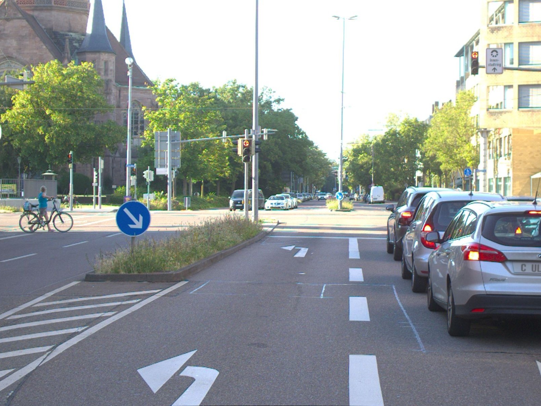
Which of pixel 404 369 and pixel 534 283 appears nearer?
pixel 404 369

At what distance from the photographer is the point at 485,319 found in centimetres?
1179

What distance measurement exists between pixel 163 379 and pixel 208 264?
476 inches

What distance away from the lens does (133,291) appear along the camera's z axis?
17446mm

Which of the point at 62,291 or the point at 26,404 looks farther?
the point at 62,291

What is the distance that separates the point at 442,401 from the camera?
8.83 metres

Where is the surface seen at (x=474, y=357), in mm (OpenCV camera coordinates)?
(1982, 1493, 11269)

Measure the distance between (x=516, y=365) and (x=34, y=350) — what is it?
15.0ft

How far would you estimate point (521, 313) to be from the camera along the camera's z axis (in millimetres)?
11689

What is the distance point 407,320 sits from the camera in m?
14.3

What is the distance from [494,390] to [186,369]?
2.59 meters

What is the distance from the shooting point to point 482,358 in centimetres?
1131

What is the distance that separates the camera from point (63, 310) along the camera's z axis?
14.8 m

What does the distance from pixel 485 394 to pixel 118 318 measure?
18.9 feet

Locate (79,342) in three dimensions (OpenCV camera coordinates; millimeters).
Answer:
(-1912, 1389, 11614)

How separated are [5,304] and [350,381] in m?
7.24

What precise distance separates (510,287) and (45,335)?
15.9 ft

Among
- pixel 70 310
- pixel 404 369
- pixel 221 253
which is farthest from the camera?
pixel 221 253

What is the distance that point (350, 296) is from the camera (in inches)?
681

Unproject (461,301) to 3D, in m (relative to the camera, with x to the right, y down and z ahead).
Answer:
(2.09, 1.07, 12.74)

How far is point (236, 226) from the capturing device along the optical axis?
30881 mm

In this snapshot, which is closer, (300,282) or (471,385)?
(471,385)

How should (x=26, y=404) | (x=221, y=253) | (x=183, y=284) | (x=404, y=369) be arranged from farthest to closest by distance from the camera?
(x=221, y=253) → (x=183, y=284) → (x=404, y=369) → (x=26, y=404)
